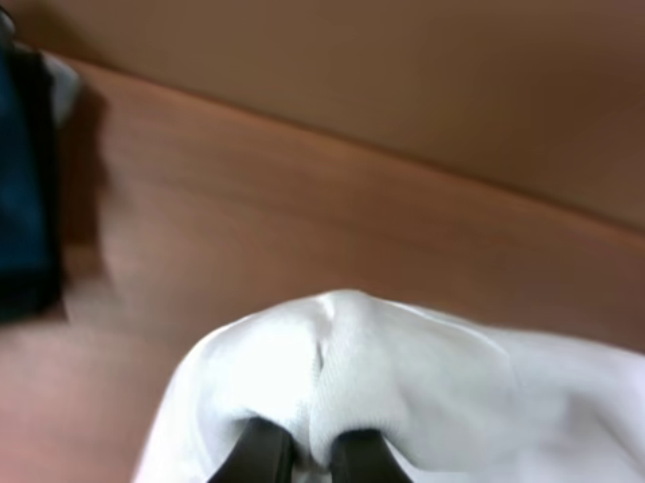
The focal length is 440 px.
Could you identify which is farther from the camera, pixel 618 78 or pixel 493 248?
pixel 493 248

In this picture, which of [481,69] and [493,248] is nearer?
[481,69]

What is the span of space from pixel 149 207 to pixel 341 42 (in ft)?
0.77

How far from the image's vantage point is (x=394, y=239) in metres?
0.45

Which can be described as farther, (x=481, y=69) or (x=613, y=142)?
(x=613, y=142)

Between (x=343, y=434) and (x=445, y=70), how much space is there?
12.22 inches

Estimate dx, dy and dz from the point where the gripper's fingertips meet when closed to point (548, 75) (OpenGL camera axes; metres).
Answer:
(0.159, 0.149, -0.208)

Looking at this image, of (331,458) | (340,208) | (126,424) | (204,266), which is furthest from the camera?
(340,208)

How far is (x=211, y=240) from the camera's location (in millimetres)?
416

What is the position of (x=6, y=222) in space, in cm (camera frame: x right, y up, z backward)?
(-23.9, 1.5, -32.3)

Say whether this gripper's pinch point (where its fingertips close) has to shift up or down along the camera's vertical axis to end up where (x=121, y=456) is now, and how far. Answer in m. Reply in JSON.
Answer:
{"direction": "down", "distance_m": 0.141}

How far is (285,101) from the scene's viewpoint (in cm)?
41.0

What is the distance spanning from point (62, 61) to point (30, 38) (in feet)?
0.11

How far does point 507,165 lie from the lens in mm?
432

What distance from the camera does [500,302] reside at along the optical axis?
0.44 meters

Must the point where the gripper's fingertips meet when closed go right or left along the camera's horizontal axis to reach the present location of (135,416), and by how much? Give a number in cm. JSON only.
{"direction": "left", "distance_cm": 15.4}

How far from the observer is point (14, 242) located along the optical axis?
0.33m

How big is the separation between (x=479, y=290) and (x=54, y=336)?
397 mm

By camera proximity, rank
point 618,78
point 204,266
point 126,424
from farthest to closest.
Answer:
1. point 204,266
2. point 126,424
3. point 618,78

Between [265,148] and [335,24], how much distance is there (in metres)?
0.17

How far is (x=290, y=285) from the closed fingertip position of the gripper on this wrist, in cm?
32.1

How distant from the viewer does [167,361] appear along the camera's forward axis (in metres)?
0.38

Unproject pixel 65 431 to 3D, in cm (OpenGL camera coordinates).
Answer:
(-21.0, -15.5, -34.8)

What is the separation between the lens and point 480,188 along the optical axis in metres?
0.48

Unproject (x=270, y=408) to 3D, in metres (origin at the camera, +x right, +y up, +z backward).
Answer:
(-0.009, -0.029, -0.074)

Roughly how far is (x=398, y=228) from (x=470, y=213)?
84mm

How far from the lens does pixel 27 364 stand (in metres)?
0.36
